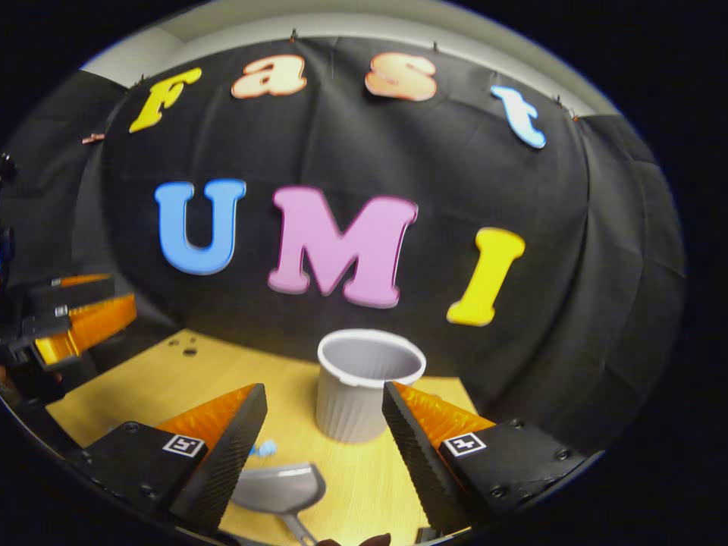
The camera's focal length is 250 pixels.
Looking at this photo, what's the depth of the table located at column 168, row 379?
46.0cm

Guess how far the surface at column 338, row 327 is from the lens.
67.3cm

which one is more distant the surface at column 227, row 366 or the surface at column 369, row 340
the surface at column 227, row 366

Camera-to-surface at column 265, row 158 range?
52.4cm

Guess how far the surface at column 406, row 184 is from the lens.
54.6cm

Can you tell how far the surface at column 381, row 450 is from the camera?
41.2cm

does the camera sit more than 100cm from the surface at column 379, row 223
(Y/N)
N

